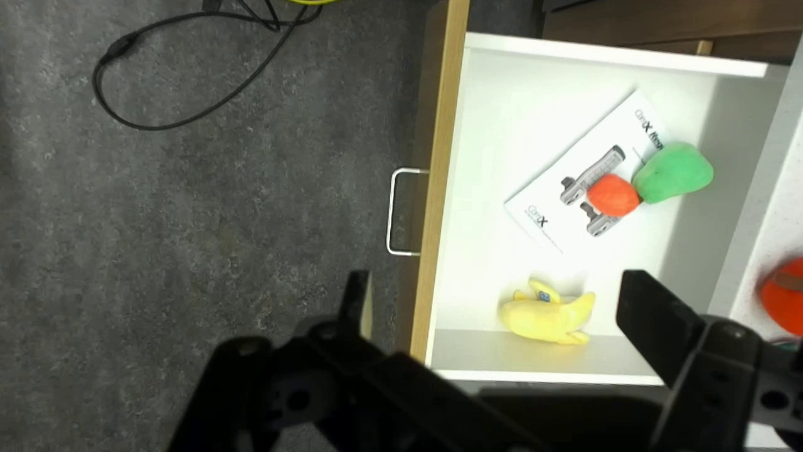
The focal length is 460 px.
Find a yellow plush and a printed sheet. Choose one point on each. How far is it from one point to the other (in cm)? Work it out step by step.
Yellow plush: at (546, 316), depth: about 58.7 cm
Printed sheet: at (565, 201), depth: about 58.6 cm
Gap in the image plane: about 14.9 cm
Depth gap = 58.7 - 58.6 = 0.1 cm
Distance = sqrt(gap in the image plane^2 + depth gap^2) = sqrt(14.9^2 + 0.1^2) = 14.9 cm
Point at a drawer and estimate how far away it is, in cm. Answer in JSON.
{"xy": [495, 113], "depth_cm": 54.4}
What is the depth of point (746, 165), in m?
0.50
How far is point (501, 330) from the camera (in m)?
0.63
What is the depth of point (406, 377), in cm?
9.2
